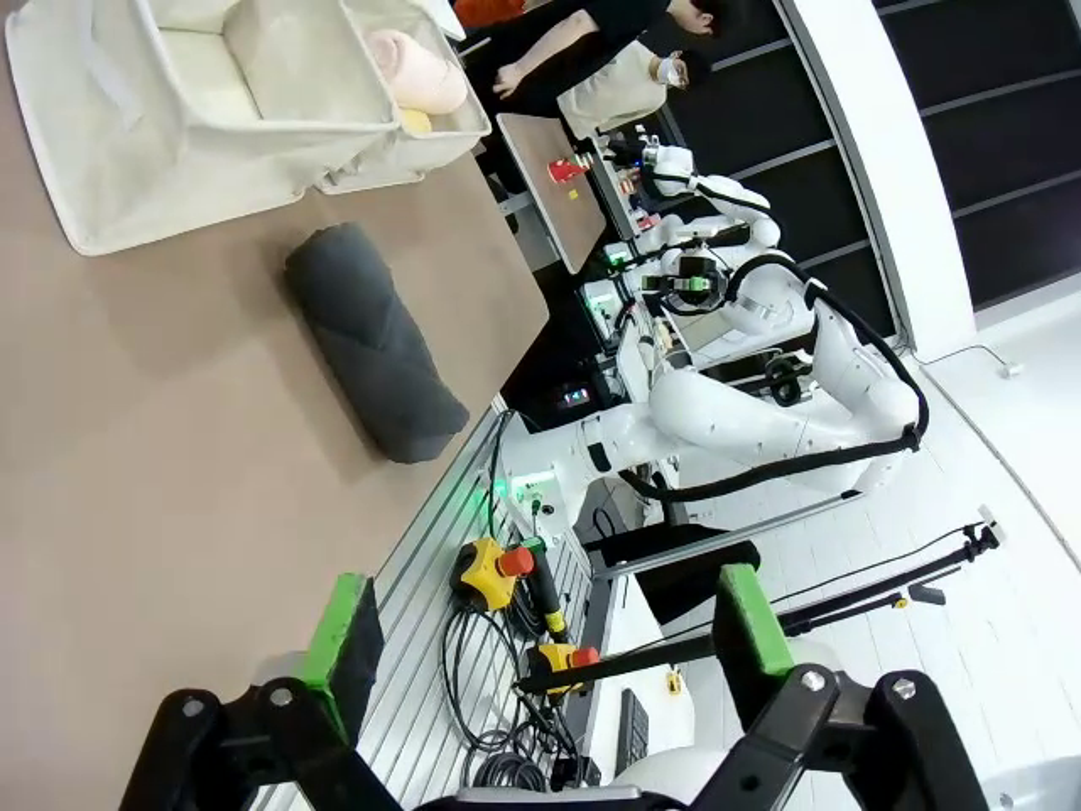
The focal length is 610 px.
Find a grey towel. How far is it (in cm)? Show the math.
Position in the image: (375, 338)
Opposite edges: (312, 235), (435, 457)
Span in the image = √((435 - 312)² + (457 - 235)²) = 254 px
True span ≈ 21.1 cm
Distance = focal length · true span / span in the image = 610 · 21.1 / 254 = 50.7 cm
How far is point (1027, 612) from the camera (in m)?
1.734
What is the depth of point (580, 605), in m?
1.171
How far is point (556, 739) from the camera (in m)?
0.846
